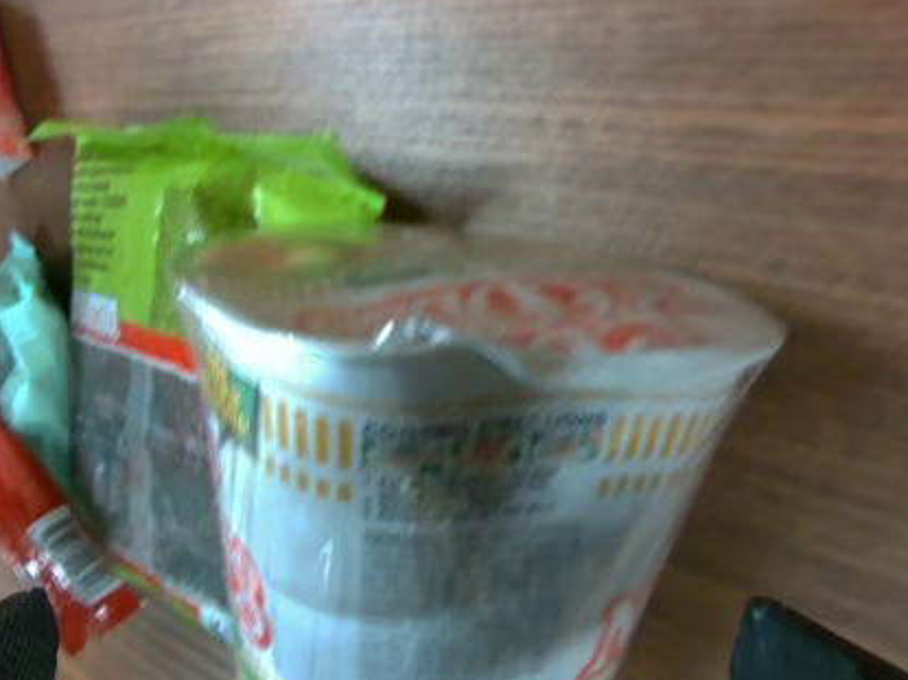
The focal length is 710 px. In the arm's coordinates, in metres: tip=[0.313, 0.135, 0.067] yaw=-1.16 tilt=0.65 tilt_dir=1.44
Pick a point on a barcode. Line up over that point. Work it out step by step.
Barcode: pixel (77, 565)
Going straight down, the gripper lands at: (413, 615)
Offset right in the picture ≈ -0.155 m
Offset up in the picture ≈ -0.044 m (measured parallel to the ground, though from here the point appears above the landing spot)
Picture right, in the arm's axes = (cos(yaw), sin(yaw)) = (cos(-1.16), sin(-1.16)) = (0.399, -0.917)
Picture up, in the arm's axes = (-sin(yaw), cos(yaw)) = (0.917, 0.399)
Move = offset right × picture right + offset up × picture up = -0.155 × (0.399, -0.917) + (-0.044) × (0.917, 0.399) = (-0.102, 0.125) m
Goal = tip + move = (0.313, 0.135) + (-0.102, 0.125) = (0.211, 0.260) m
Distance to move = √((-0.102)² + 0.125²) = 0.161 m
Lined up before the move (within 0.02 m)? 0.161 ≥ 0.02, so no
